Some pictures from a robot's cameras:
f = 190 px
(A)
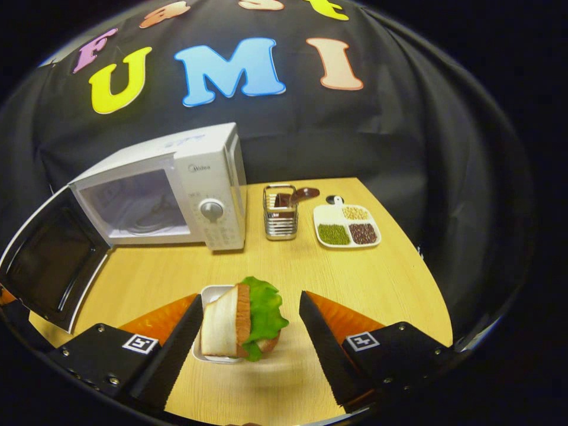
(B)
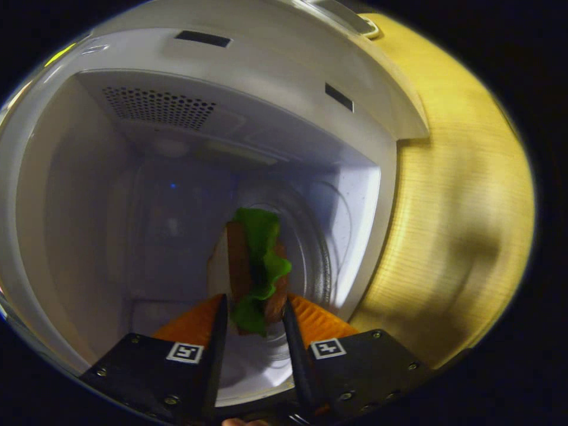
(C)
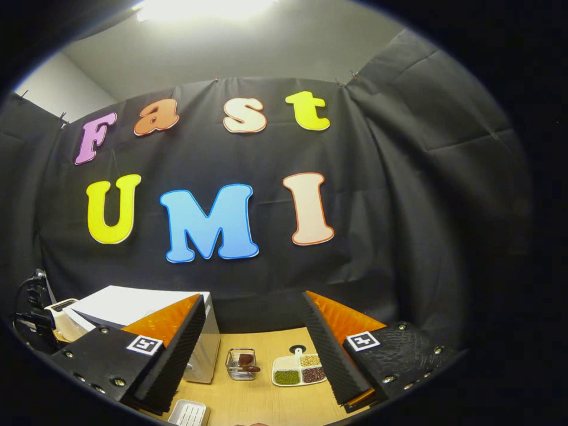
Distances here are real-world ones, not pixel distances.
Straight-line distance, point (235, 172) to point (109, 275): 72.1 centimetres.
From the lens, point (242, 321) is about 58.6 centimetres away.
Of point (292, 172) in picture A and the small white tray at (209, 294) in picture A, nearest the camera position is the small white tray at (209, 294) in picture A.
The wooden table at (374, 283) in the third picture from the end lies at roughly 31.6 centimetres from the camera.
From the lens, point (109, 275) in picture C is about 47.5 centimetres away.
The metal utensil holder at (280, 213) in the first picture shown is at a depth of 38.3 centimetres.
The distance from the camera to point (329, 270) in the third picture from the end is 35.1 centimetres.
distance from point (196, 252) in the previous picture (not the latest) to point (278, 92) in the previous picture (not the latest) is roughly 32.6 centimetres
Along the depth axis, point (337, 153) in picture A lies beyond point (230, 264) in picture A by 26.0 centimetres.
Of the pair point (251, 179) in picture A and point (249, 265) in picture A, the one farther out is point (251, 179) in picture A.
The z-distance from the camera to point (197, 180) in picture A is 27.0 centimetres.
